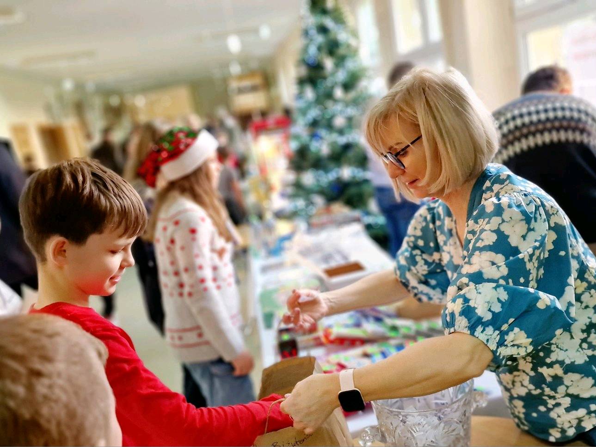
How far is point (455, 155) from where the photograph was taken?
1.04 meters

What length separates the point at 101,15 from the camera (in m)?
6.59

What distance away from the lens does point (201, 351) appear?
6.65 feet

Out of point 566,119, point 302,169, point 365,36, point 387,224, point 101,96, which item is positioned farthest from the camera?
point 101,96

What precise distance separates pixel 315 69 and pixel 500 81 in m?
2.32

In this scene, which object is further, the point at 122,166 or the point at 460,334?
the point at 122,166

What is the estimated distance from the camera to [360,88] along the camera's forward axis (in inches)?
210

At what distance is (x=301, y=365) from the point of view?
3.66 ft

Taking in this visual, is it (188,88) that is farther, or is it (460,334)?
(188,88)

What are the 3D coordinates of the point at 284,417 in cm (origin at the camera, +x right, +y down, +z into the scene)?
(-3, 36, 103)

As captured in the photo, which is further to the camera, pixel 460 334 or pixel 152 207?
pixel 152 207

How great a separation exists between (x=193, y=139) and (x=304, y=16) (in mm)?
3768

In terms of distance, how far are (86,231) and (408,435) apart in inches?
29.0

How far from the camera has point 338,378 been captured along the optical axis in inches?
38.7

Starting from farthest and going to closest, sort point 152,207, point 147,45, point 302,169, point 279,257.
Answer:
point 147,45 > point 302,169 > point 279,257 > point 152,207

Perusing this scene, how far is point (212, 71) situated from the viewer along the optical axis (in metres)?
17.6

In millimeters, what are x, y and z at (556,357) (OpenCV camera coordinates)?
(487, 252, 1057)

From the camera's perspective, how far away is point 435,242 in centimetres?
135

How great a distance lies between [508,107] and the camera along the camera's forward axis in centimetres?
209

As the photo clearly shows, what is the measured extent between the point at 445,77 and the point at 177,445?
84 centimetres

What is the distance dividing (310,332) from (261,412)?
0.95 meters

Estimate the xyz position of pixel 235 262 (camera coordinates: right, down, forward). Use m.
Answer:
(-0.77, 0.48, 6.69)

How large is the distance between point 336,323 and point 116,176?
1.30m
